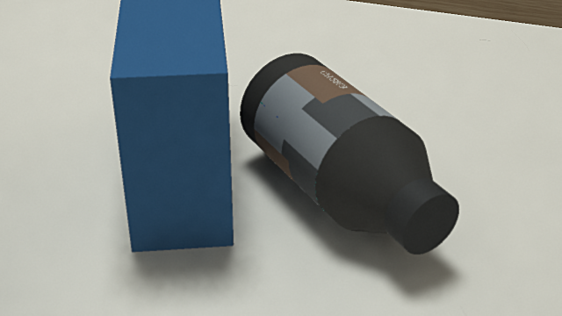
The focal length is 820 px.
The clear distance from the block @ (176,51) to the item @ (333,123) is 0.3 inches.
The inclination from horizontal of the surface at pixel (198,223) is 90°.
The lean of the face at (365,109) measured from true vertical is 81°.
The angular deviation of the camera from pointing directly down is 56°.
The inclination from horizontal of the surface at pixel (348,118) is 15°.
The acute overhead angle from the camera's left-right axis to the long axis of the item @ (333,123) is 59°.
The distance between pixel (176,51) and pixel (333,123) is 3.0 inches.
